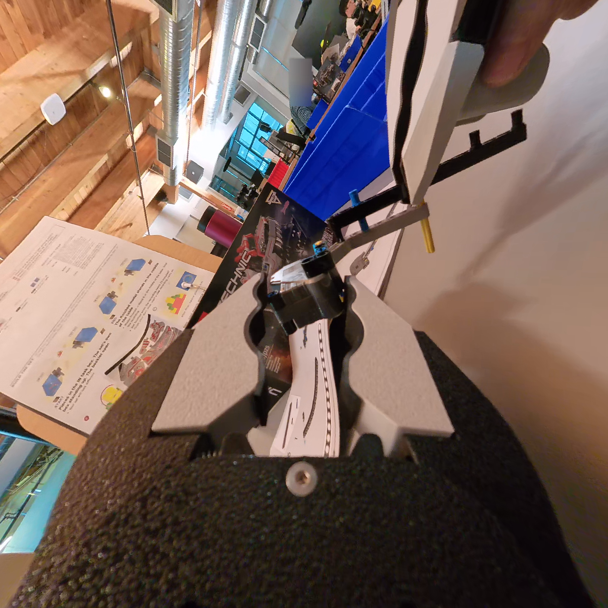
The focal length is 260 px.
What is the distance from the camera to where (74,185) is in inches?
143.40

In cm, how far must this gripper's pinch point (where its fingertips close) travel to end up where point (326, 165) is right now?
32.9

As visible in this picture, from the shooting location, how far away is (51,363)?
382 millimetres

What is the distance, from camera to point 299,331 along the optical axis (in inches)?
11.01

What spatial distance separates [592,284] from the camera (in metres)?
0.11

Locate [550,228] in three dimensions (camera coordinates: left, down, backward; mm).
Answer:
(-134, -41, -138)

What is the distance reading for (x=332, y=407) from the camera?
0.661 ft

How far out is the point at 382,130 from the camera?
1.076 feet

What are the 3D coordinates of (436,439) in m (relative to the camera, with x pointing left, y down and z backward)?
(-0.032, 0.032, -0.061)

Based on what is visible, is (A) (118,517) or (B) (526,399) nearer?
(A) (118,517)

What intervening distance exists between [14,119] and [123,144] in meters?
2.51

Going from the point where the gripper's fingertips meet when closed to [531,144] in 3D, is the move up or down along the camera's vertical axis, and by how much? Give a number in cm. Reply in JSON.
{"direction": "up", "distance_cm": 9.6}

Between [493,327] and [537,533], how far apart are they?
0.12 m

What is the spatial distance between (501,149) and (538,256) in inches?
2.45

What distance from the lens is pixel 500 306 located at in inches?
5.59

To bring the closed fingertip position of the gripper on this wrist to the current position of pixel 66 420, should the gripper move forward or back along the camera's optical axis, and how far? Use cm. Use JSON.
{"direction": "forward", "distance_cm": 20.3}

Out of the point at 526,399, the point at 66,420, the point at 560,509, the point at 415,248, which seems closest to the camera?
the point at 560,509

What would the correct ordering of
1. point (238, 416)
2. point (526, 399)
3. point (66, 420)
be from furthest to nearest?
point (66, 420) → point (526, 399) → point (238, 416)

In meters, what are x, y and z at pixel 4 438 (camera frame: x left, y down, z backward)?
(4.931, 2.216, -4.206)

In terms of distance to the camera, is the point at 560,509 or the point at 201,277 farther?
the point at 201,277

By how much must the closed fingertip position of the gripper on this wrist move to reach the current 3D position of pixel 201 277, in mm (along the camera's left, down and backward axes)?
(174, -31, -281)

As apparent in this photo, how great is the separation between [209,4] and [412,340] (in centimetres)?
761.1

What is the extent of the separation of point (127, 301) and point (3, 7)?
3.92m

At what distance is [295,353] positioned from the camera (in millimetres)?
299

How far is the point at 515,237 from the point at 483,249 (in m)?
0.02

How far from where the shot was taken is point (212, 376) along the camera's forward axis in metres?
0.08
